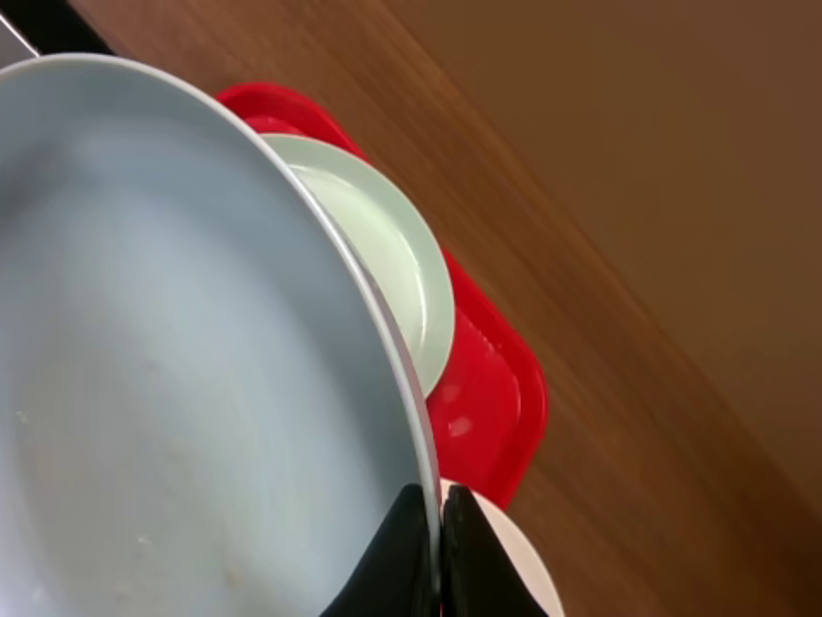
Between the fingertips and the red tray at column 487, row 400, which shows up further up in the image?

the red tray at column 487, row 400

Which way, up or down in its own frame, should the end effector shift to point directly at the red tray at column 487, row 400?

down

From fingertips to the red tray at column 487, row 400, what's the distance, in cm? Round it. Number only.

30

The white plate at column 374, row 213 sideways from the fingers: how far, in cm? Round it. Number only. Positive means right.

-4

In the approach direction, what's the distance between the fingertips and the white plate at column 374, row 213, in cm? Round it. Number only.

29

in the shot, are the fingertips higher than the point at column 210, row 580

yes

